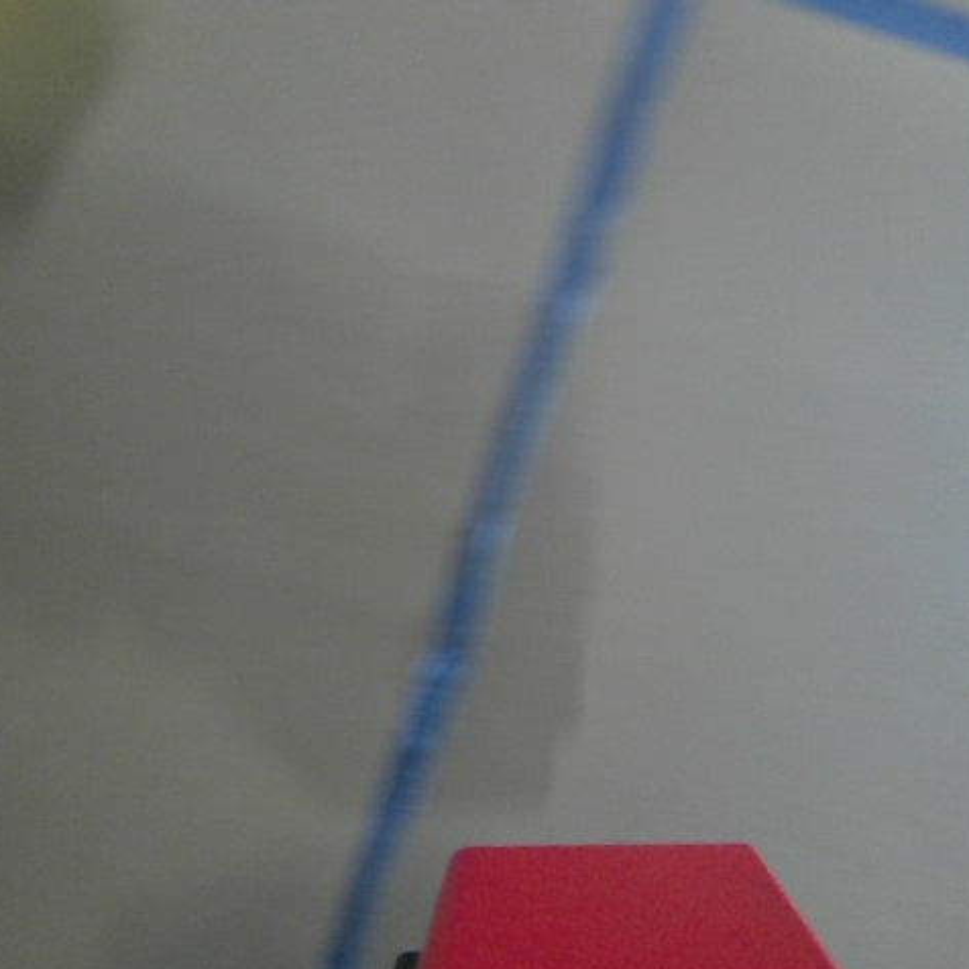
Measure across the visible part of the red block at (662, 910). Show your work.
True span ≈ 5.3 cm
Edge pixels: (436, 910), (796, 910)
Span in pixels = 796 - 436 = 360 px
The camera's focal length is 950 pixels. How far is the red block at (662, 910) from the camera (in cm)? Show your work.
Distance = focal length × true span / span in pixels = 950 × 5.3 / 360 = 14.0 cm
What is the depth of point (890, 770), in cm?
22.0
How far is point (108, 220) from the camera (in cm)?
21.0
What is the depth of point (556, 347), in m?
0.214
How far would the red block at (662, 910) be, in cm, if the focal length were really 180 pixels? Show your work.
Distance = focal length × true span / span in pixels = 180 × 5.3 / 360 = 2.6 cm
